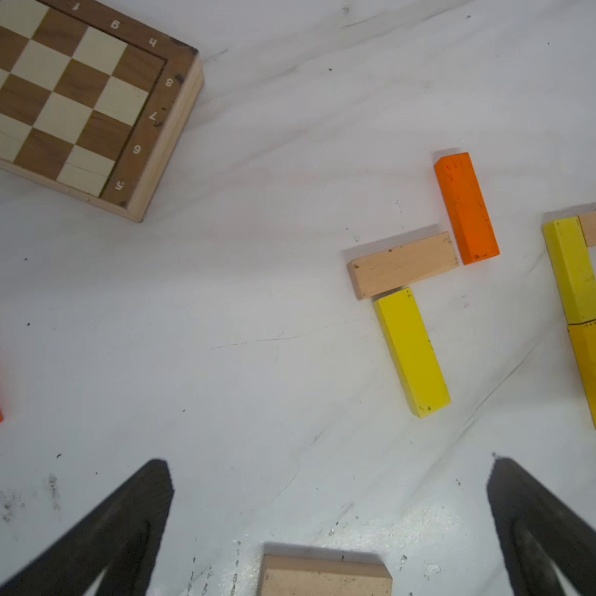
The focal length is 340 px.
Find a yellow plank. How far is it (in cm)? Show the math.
Pixel: (397, 311)
Edges: (393, 360), (431, 346)
Size in pixels = √((431 - 393)² + (360 - 346)²) = 40 px
Physical size ≈ 3.1 cm
Distance = focal length × physical size / size in pixels = 340 × 3.1 / 40 = 26.4 cm
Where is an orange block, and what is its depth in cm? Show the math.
Pixel: (467, 209)
Edges: (450, 156), (482, 259)
Size in pixels = √((482 - 450)² + (259 - 156)²) = 108 px
Physical size ≈ 8.7 cm
Distance = focal length × physical size / size in pixels = 340 × 8.7 / 108 = 27.4 cm
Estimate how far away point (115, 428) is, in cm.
22.0
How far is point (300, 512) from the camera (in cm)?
23.6
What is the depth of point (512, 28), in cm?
34.4
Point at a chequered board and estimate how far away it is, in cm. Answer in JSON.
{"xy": [16, 77], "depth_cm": 20.9}
